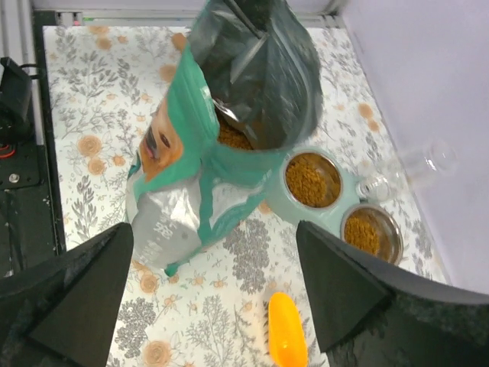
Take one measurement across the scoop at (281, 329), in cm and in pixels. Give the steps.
Actual size ≈ 5.8 cm
Opposite edges: (267, 329), (302, 329)
Size in the image = 302 - 267 = 35 px
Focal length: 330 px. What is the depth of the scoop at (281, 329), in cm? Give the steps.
Depth = focal length × actual size / size in the image = 330 × 5.8 / 35 = 54.7 cm
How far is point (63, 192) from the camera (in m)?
0.536
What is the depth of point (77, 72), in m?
0.610
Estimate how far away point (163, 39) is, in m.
0.683
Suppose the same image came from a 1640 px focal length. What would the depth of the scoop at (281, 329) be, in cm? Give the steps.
Depth = focal length × actual size / size in the image = 1640 × 5.8 / 35 = 271.8 cm
